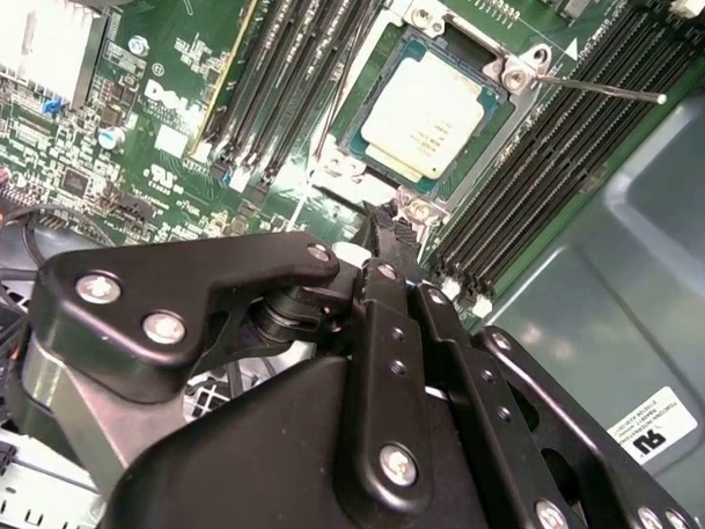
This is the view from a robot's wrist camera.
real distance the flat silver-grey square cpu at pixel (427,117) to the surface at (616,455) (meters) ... 0.146
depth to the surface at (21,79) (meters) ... 0.197
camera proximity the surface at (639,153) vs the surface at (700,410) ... surface at (700,410)
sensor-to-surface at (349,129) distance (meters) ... 0.206
